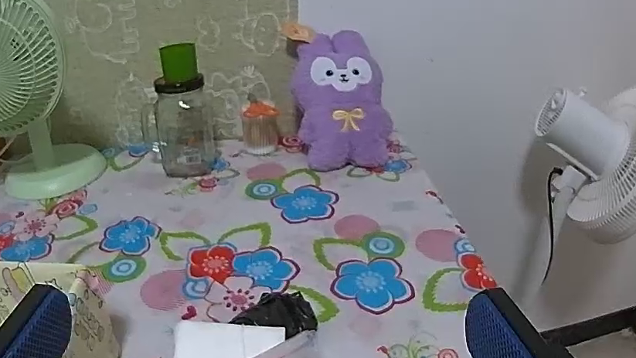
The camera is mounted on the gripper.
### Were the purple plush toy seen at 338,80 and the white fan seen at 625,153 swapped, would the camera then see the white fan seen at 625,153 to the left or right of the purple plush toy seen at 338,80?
Left

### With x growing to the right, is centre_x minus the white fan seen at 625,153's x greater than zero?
No

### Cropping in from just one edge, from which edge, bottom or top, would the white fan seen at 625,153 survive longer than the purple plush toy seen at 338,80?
Top

